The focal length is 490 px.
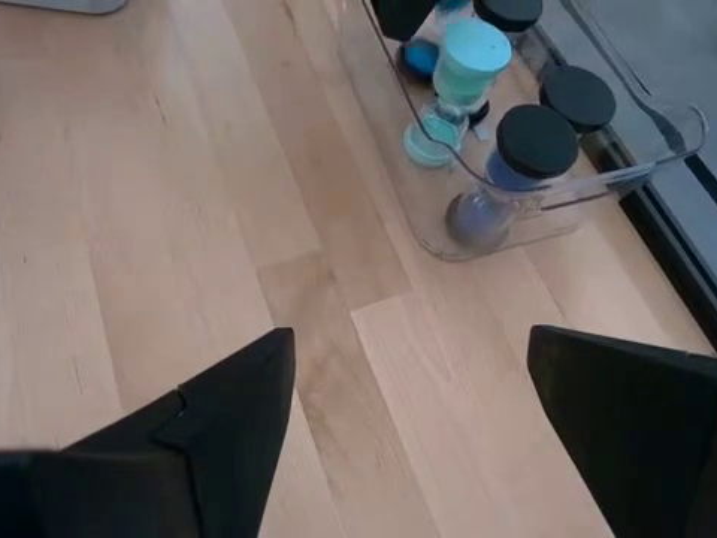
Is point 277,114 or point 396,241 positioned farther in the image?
point 277,114

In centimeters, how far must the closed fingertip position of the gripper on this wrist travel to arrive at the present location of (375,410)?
19.3

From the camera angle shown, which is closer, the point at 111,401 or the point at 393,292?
the point at 111,401

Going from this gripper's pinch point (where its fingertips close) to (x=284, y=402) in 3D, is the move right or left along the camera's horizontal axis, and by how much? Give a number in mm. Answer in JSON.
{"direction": "left", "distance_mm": 28}

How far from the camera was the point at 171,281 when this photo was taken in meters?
0.305

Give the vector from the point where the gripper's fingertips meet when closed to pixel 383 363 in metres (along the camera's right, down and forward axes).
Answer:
(0.002, 0.041, 0.194)

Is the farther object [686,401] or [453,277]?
[453,277]

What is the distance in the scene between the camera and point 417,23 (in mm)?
255

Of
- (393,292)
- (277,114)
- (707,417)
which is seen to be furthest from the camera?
(277,114)

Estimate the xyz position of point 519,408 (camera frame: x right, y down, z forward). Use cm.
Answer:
(10.1, 8.8, 30.3)

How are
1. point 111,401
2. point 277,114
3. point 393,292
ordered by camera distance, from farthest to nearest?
point 277,114 → point 393,292 → point 111,401

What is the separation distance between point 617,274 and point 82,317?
0.362 meters

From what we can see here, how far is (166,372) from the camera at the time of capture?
0.282 m

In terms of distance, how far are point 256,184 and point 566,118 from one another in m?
0.204

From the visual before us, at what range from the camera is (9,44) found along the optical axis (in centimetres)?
36.1

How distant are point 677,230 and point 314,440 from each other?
306mm

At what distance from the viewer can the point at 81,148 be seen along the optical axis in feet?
1.096

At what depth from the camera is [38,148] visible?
1.080 feet

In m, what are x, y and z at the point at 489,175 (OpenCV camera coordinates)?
(0.080, -0.057, 0.293)

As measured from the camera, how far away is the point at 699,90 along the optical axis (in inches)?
68.82

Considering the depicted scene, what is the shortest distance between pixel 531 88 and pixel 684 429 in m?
0.418

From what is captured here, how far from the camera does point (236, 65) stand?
15.14 inches

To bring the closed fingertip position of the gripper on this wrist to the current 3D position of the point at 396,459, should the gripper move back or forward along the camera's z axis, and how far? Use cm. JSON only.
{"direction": "forward", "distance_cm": 17.2}

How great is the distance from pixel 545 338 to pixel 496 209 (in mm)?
216

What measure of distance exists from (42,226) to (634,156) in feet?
1.415

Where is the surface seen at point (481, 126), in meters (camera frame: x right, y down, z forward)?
(0.101, -0.117, 0.394)

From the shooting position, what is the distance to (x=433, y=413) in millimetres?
294
